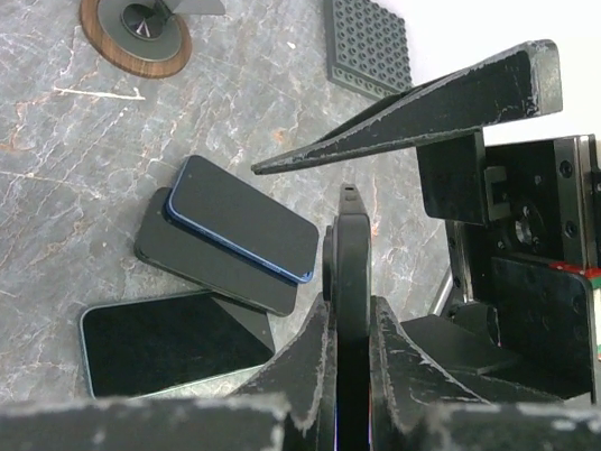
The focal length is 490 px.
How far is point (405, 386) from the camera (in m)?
0.080
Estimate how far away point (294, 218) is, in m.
0.479
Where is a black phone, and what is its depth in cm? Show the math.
Location: (172, 248)
Opposite edges: (145, 216), (273, 313)
Span in the image = sqrt((273 - 145)^2 + (313 - 216)^2) = 161 px
True span ≈ 13.4 cm
Distance = focal length * true span / span in the image = 490 * 13.4 / 161 = 40.8 cm
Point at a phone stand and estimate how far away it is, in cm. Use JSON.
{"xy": [129, 12], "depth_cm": 42.0}
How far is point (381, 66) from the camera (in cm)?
62.5
